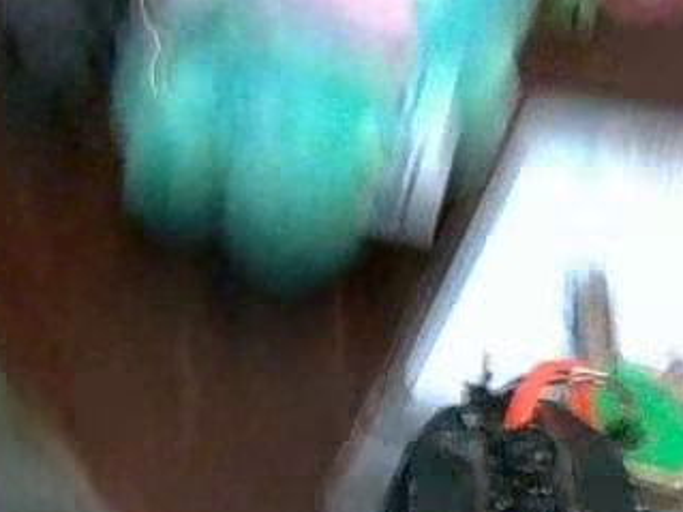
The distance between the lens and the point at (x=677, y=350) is 15.1 centimeters.
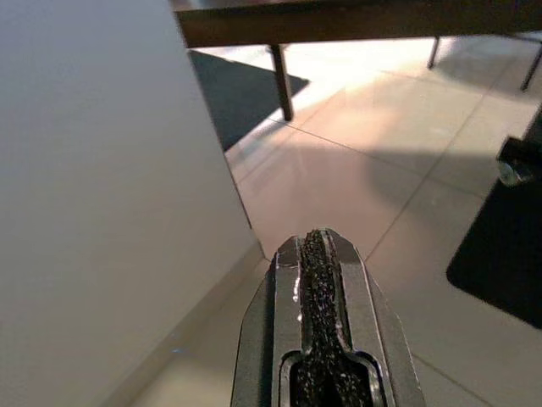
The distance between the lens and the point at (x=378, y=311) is 7.0 centimeters.
